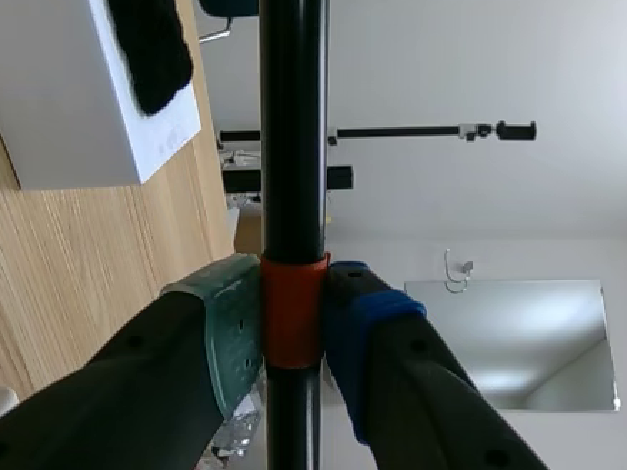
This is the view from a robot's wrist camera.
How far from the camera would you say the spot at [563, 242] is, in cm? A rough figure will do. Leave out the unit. 258
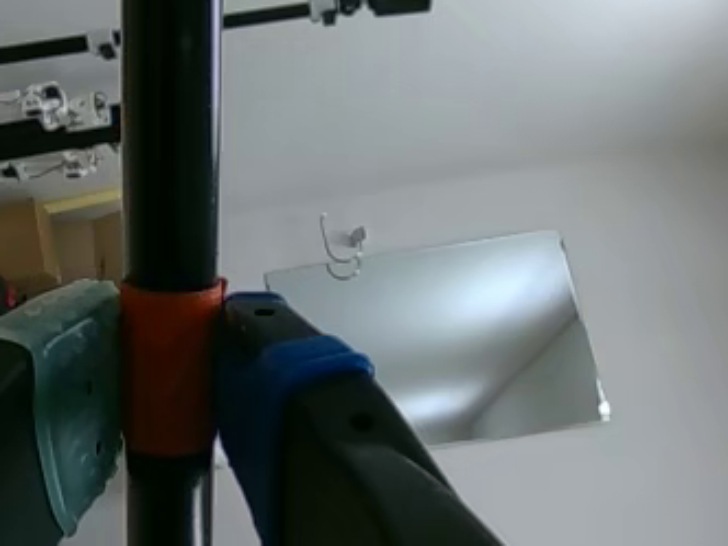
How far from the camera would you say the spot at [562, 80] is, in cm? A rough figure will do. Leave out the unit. 234
